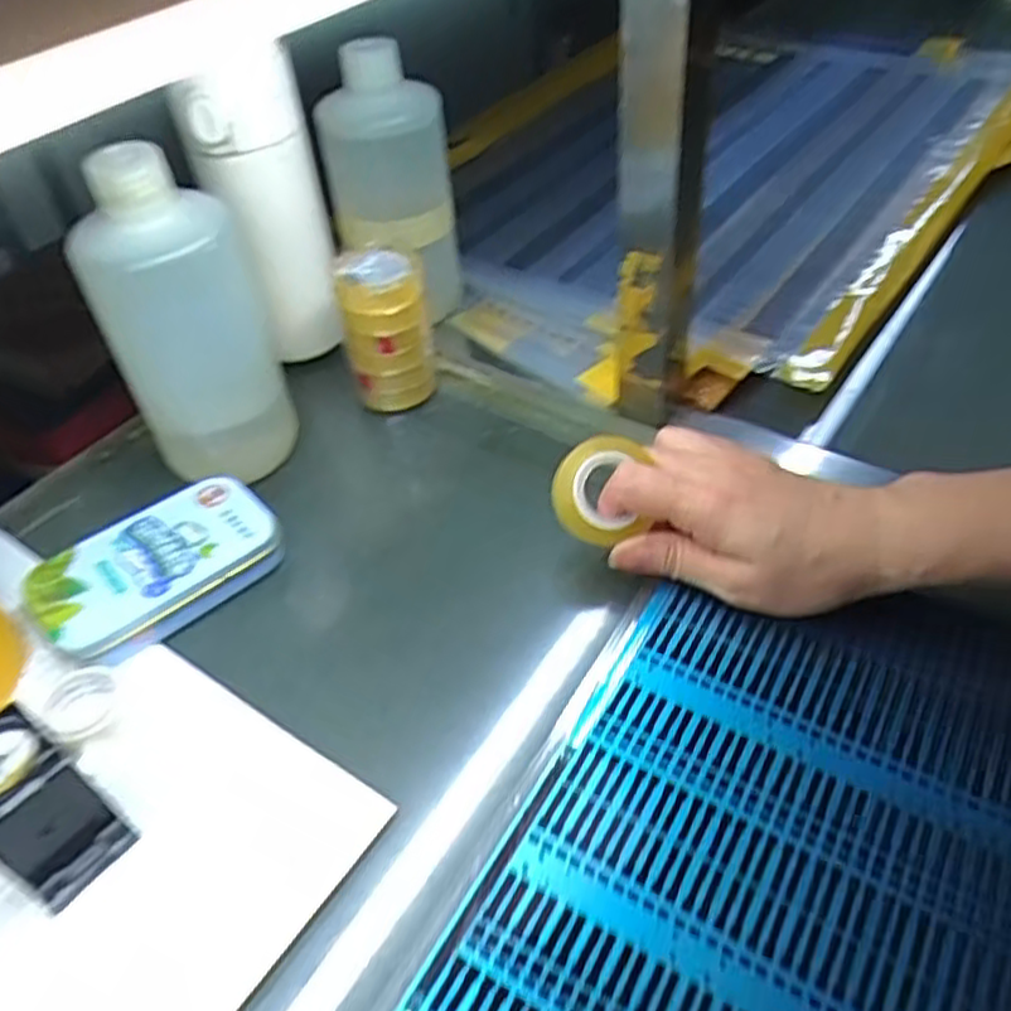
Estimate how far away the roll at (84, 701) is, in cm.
35.0
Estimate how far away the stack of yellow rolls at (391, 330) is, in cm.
47.1
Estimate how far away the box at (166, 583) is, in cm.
39.7
